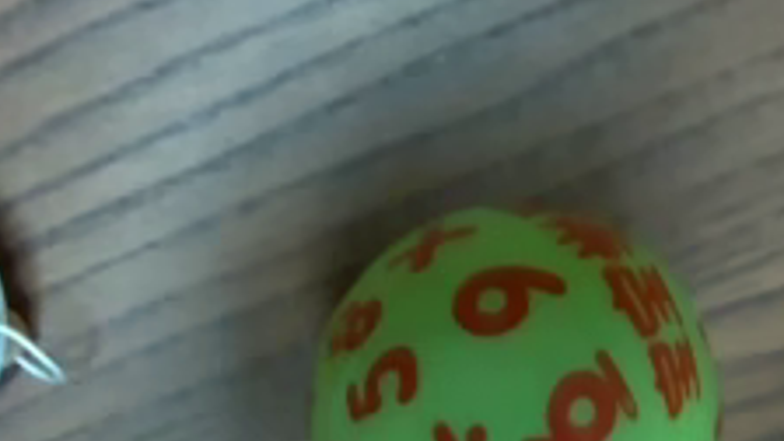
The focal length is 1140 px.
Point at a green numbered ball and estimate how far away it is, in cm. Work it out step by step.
Location: (519, 372)
Edges: (313, 416), (715, 416)
Apparent size = 715 − 313 = 402 px
True size ≈ 5.9 cm
Depth = focal length × true size ÷ apparent size = 1140 × 5.9 ÷ 402 = 16.7 cm
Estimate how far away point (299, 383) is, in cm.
21.8
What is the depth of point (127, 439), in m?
0.220
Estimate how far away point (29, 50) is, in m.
0.203
